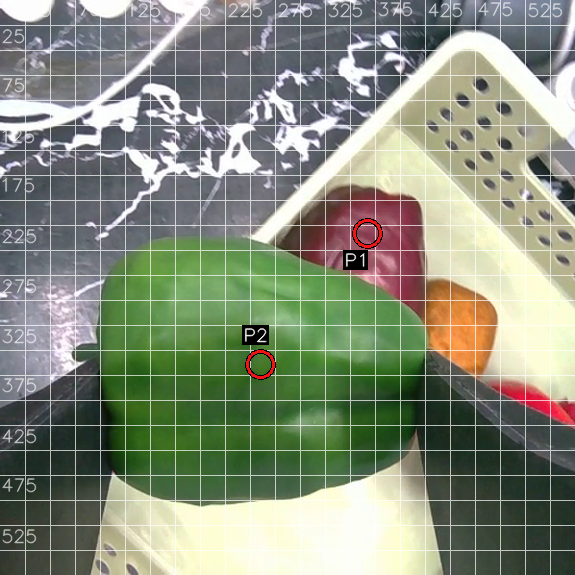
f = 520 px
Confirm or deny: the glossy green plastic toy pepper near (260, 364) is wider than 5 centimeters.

yes

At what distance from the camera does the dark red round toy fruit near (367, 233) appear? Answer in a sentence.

The depth is 21.7 centimeters.

